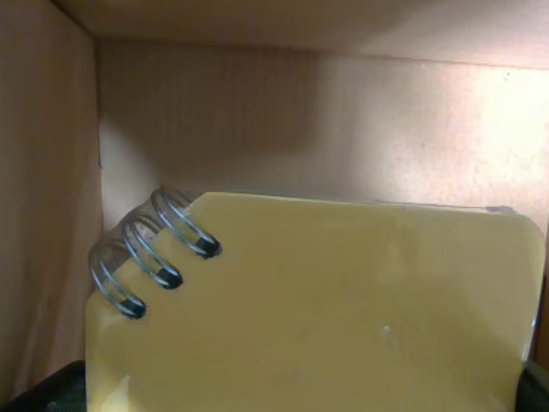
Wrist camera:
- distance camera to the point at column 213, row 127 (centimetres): 17.2
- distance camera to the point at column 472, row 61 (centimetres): 17.8
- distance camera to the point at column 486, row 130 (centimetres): 19.0
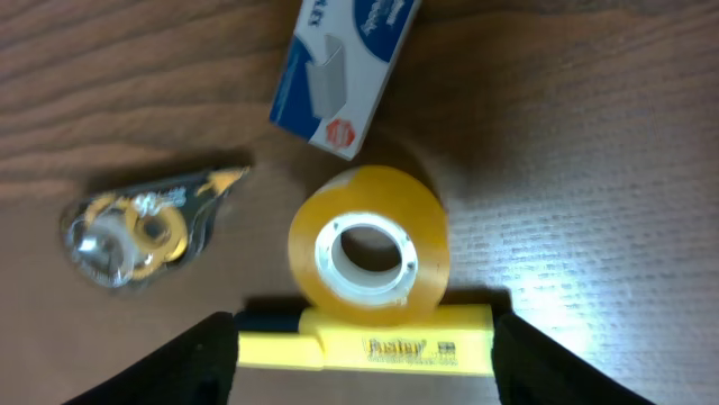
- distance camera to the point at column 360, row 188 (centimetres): 11.5
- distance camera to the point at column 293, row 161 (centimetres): 13.6
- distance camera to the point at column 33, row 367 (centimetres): 22.9
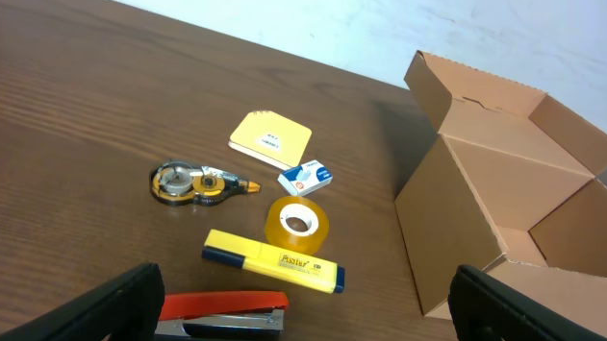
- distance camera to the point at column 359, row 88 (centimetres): 56.1
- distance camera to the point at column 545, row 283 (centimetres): 20.3
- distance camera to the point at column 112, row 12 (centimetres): 50.0
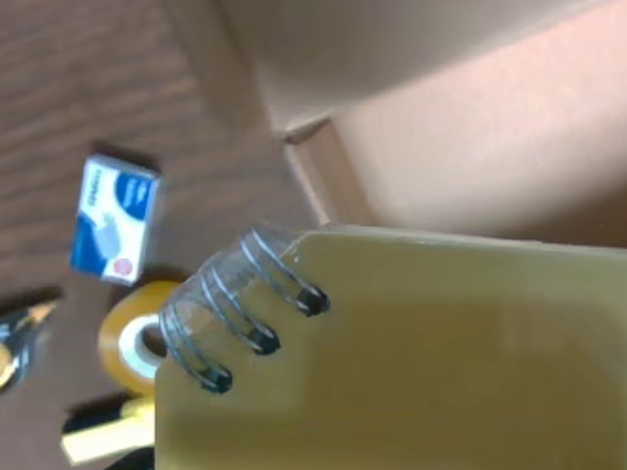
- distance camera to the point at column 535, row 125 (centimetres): 28.4
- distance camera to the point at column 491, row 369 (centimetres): 7.8
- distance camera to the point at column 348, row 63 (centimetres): 19.2
